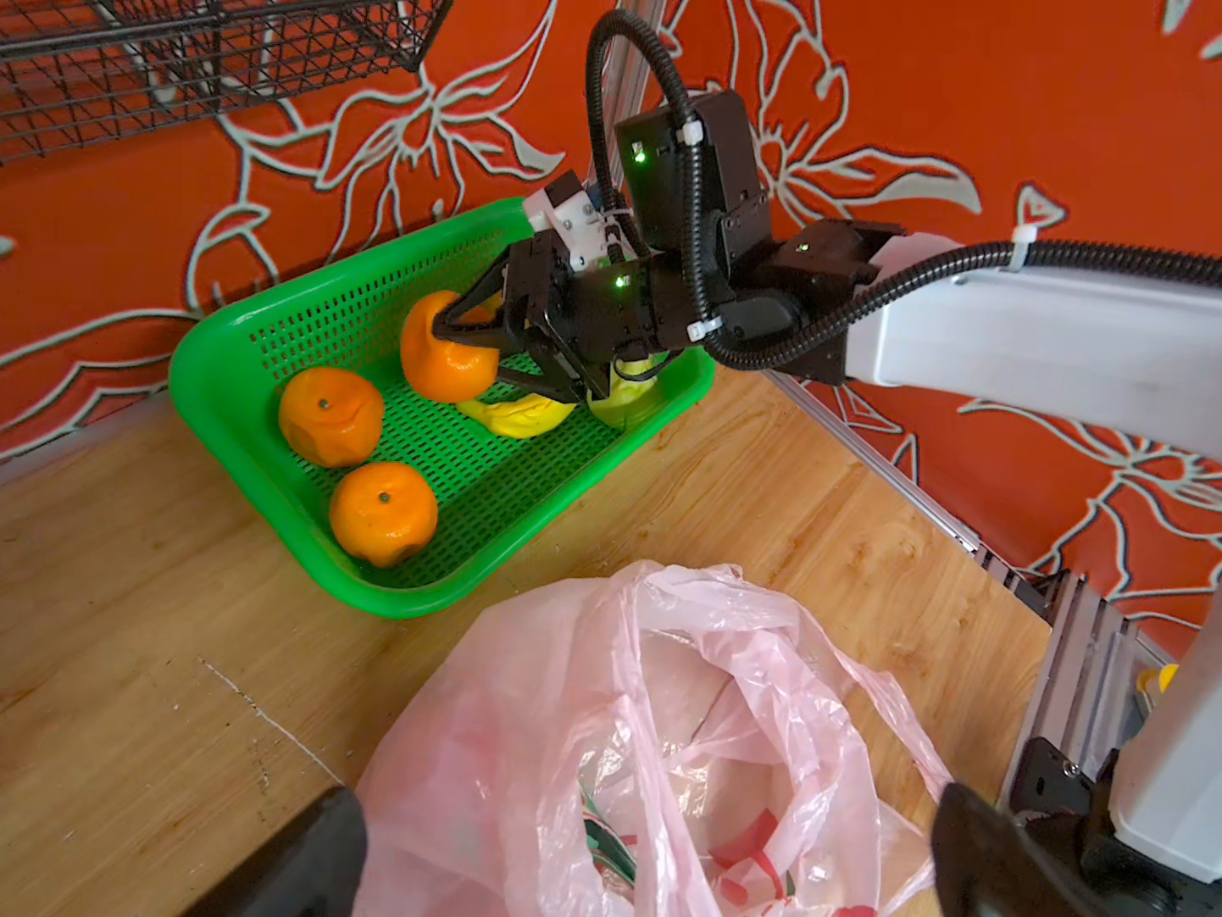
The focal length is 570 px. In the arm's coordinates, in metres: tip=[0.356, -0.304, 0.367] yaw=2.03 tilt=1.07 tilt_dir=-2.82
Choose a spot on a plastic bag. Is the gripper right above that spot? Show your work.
Plastic bag: pixel (627, 729)
Spot straight below the gripper: (541, 864)
Offset right in the picture ≈ 0.021 m
Offset up in the picture ≈ 0.035 m
Picture right, in the arm's axes = (cos(yaw), sin(yaw)) = (cos(2.03), sin(2.03)) = (-0.443, 0.896)
Picture up, in the arm's axes = (-sin(yaw), cos(yaw)) = (-0.896, -0.443)
Move = offset right * picture right + offset up * picture up = 0.021 * (-0.443, 0.896) + 0.035 * (-0.896, -0.443) = (-0.041, 0.003) m
Goal = tip + move = (0.356, -0.304) + (-0.041, 0.003) = (0.315, -0.301) m
Length of the move = sqrt((-0.041)^2 + 0.003^2) = 0.041 m
Lined up (within 0.02 m)? 0.041 >= 0.02, so no
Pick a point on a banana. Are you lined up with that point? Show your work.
Banana: pixel (520, 418)
Spot straight below the gripper: (541, 864)
Offset right in the picture ≈ -0.030 m
Offset up in the picture ≈ 0.325 m
Picture right, in the arm's axes = (cos(yaw), sin(yaw)) = (cos(2.03), sin(2.03)) = (-0.443, 0.896)
Picture up, in the arm's axes = (-sin(yaw), cos(yaw)) = (-0.896, -0.443)
Move = offset right * picture right + offset up * picture up = -0.030 * (-0.443, 0.896) + 0.325 * (-0.896, -0.443) = (-0.278, -0.171) m
Goal = tip + move = (0.356, -0.304) + (-0.278, -0.171) = (0.078, -0.475) m
Length of the move = sqrt((-0.278)^2 + (-0.171)^2) = 0.326 m
Lined up (within 0.02 m)? 0.326 >= 0.02, so no
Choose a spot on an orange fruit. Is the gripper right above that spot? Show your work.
Orange fruit: pixel (385, 506)
Spot straight below the gripper: (541, 864)
Offset right in the picture ≈ -0.117 m
Offset up in the picture ≈ 0.213 m
Picture right, in the arm's axes = (cos(yaw), sin(yaw)) = (cos(2.03), sin(2.03)) = (-0.443, 0.896)
Picture up, in the arm's axes = (-sin(yaw), cos(yaw)) = (-0.896, -0.443)
Move = offset right * picture right + offset up * picture up = -0.117 * (-0.443, 0.896) + 0.213 * (-0.896, -0.443) = (-0.139, -0.199) m
Goal = tip + move = (0.356, -0.304) + (-0.139, -0.199) = (0.217, -0.503) m
Length of the move = sqrt((-0.139)^2 + (-0.199)^2) = 0.243 m
Lined up (within 0.02 m)? 0.243 >= 0.02, so no
